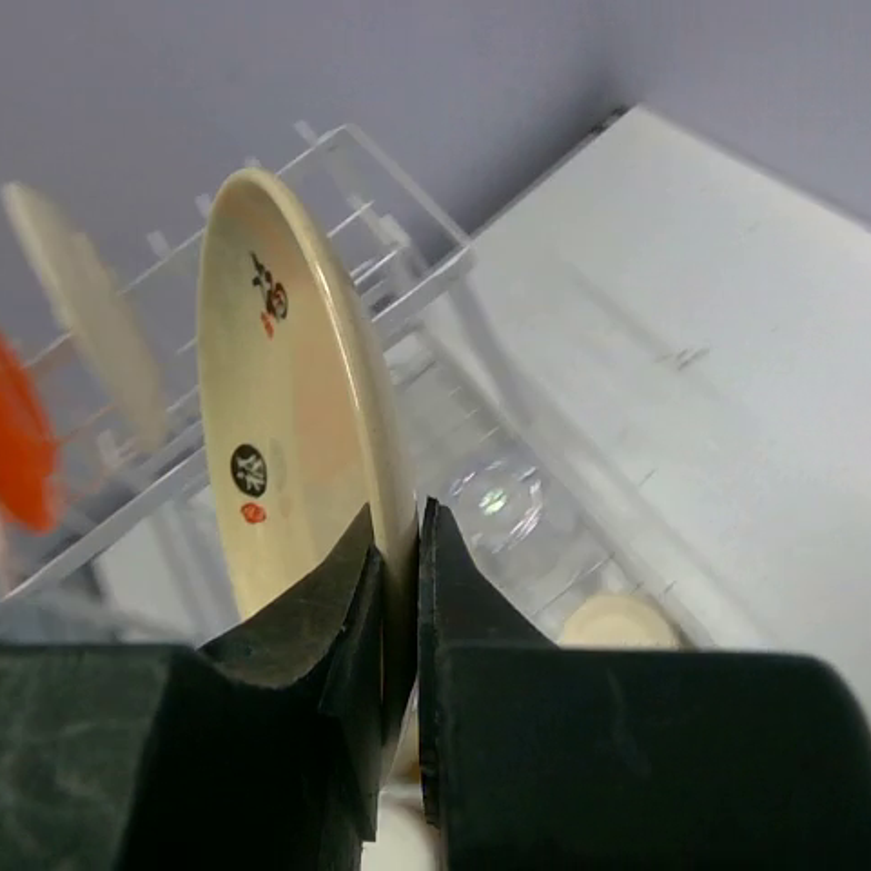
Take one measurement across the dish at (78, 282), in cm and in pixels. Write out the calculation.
Physical size ≈ 13.7 cm
Edge pixels: (19, 183), (166, 438)
Size in the image = sqrt((166 - 19)^2 + (438 - 183)^2) = 294 px
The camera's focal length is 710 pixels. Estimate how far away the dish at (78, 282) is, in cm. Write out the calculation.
Depth = focal length * physical size / size in the image = 710 * 13.7 / 294 = 33.1 cm
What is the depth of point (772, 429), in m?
0.516
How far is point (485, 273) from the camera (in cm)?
67.8
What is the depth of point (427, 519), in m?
0.131
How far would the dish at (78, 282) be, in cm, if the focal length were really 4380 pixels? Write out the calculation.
Depth = focal length * physical size / size in the image = 4380 * 13.7 / 294 = 204.1 cm
